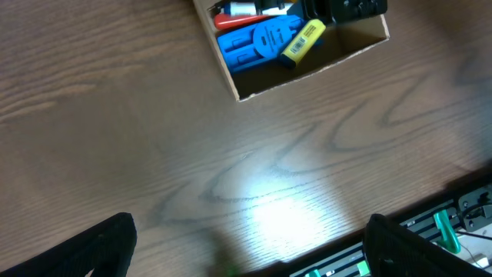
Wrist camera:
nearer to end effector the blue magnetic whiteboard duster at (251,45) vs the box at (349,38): blue magnetic whiteboard duster
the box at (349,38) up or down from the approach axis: up
